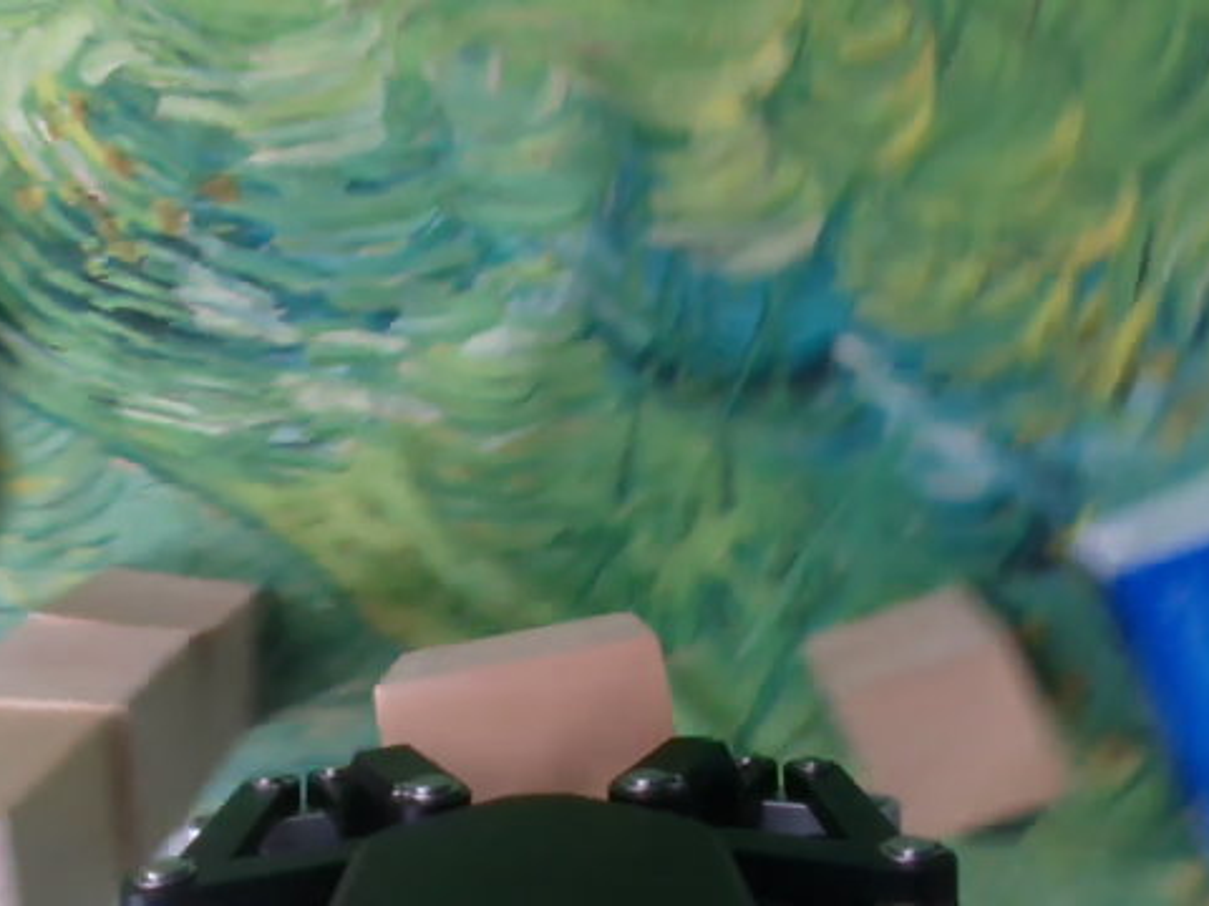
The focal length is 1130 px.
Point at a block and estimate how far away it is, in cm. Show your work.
Position in the image: (923, 678)
Endpoints: (889, 611), (994, 821)
Size in the image = sqrt((994 - 889)^2 + (821 - 611)^2) = 235 px
Actual size: about 7.7 cm
Distance from the camera = focal length * actual size / size in the image = 1130 * 7.7 / 235 = 37.0 cm
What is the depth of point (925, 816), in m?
0.38
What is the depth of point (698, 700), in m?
0.43
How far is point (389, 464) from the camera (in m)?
0.42
